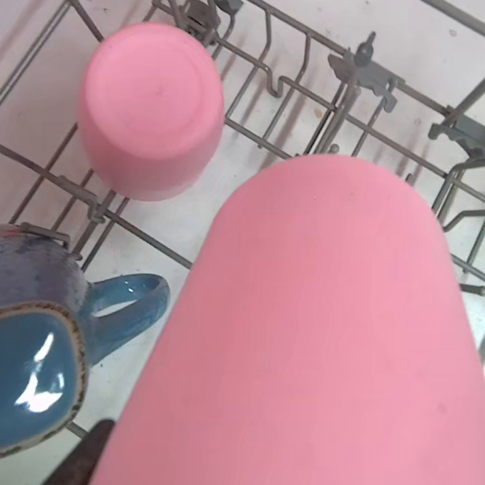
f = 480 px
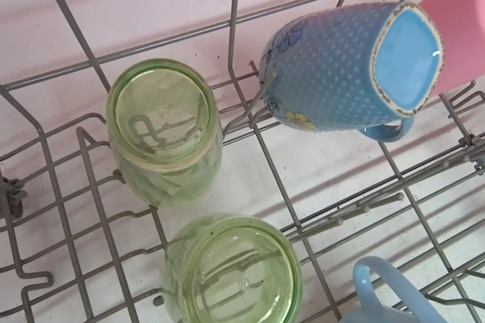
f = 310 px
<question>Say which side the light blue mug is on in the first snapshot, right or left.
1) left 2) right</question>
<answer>1)</answer>
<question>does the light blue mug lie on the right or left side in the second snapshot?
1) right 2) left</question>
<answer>1)</answer>
